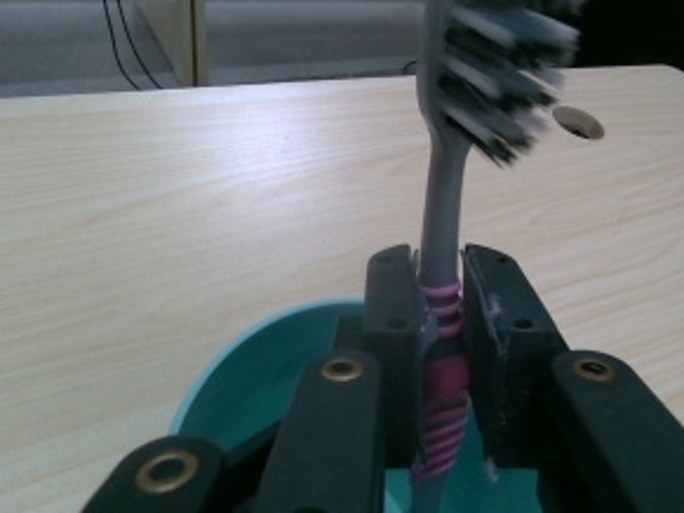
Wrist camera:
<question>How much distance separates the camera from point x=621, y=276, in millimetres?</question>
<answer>310 millimetres.</answer>
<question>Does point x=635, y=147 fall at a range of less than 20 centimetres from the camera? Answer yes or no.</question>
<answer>No.</answer>
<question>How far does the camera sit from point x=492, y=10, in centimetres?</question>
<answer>7.3 centimetres.</answer>
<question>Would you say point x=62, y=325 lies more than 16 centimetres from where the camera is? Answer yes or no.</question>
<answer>Yes.</answer>
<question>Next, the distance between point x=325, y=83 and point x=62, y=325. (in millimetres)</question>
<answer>257 millimetres.</answer>
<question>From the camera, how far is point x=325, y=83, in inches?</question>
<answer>15.6 inches.</answer>
